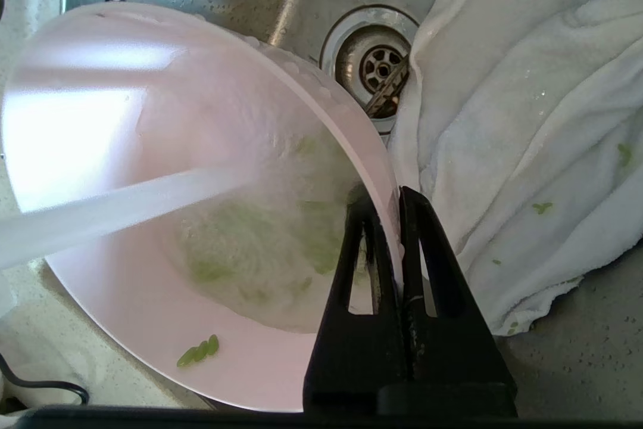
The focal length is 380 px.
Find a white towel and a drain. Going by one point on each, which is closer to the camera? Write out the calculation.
White towel: at (565, 123), depth ≈ 28.7 cm
Drain: at (367, 45), depth ≈ 37.3 cm
Depths: 28.7 < 37.3
Closer to the camera: white towel
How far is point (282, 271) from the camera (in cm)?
20.1
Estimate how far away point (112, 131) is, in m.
0.170
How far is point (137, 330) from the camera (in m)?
0.186
